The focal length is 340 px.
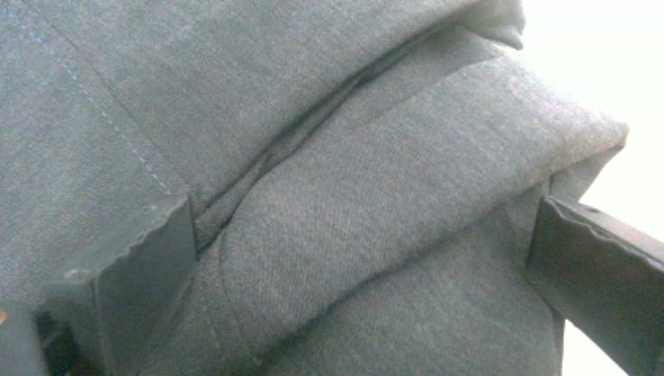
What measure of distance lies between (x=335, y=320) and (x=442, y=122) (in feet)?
0.20

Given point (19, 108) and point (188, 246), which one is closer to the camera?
point (188, 246)

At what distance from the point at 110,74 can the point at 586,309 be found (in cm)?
15.5

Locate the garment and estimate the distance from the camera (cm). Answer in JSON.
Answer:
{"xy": [235, 77], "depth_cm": 10.5}

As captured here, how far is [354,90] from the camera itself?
107 millimetres

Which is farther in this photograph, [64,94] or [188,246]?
[64,94]

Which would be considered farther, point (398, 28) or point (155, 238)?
point (398, 28)

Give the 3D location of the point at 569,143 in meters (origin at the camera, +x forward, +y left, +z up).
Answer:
(0.086, -0.061, 0.012)

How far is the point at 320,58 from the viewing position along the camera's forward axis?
99 millimetres

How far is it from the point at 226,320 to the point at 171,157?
49 millimetres

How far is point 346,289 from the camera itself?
8.2 centimetres

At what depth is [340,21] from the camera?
103mm

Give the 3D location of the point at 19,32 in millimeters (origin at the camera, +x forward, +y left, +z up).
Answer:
(137, 126, 64)

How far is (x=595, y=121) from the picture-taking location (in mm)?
88

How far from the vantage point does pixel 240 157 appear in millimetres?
96

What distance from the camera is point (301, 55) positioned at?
0.333ft

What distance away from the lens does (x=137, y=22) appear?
0.419 feet
